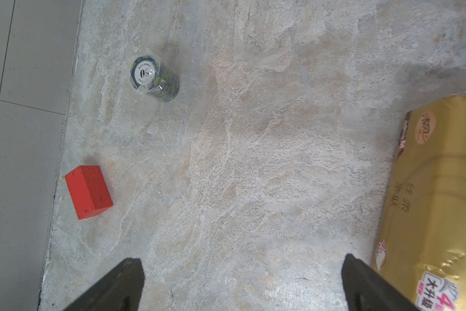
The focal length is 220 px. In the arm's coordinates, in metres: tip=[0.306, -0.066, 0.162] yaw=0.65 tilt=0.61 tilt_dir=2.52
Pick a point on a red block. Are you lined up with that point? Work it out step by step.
Red block: pixel (90, 195)
Spot straight below the gripper: (271, 205)
Offset right in the image ~ -0.218 m
Offset up in the image ~ 0.009 m
Image right, in the arm's axes = (cos(yaw), sin(yaw)) = (cos(0.65), sin(0.65)) = (0.796, 0.605)
Image up, in the arm's axes = (-sin(yaw), cos(yaw)) = (-0.605, 0.796)
Move = offset right * image right + offset up * image up = -0.218 * (0.796, 0.605) + 0.009 * (-0.605, 0.796) = (-0.179, -0.125) m
Goal = tip + move = (0.306, -0.066) + (-0.179, -0.125) = (0.127, -0.191) m
Length of the move = sqrt((-0.179)**2 + (-0.125)**2) = 0.218 m
Lined up (within 0.02 m)? 0.218 >= 0.02, so no
